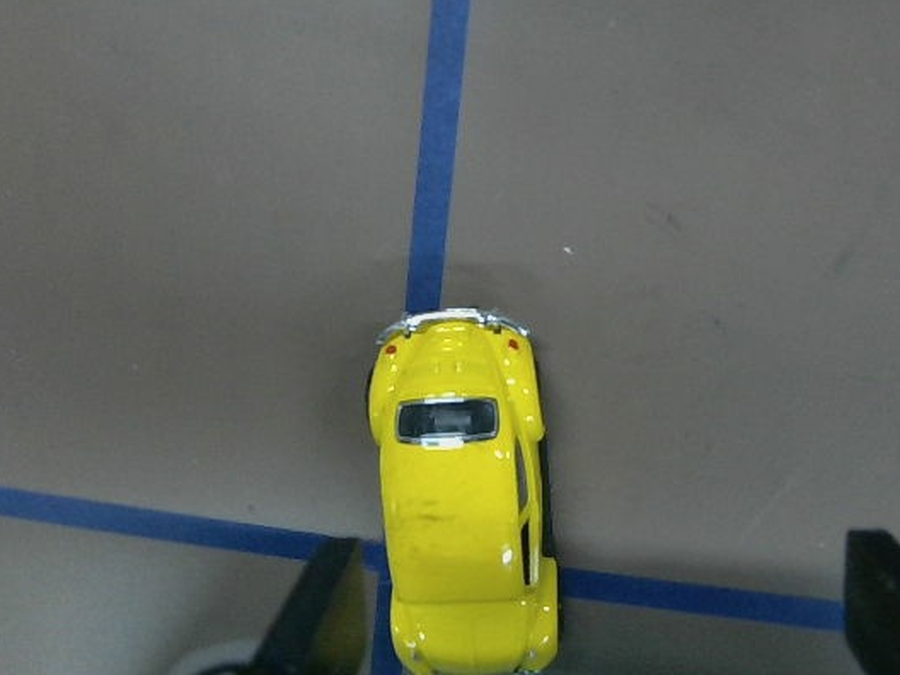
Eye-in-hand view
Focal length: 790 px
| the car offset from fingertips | 1.4 inches to the left / 0.8 inches up / 1.8 inches forward |
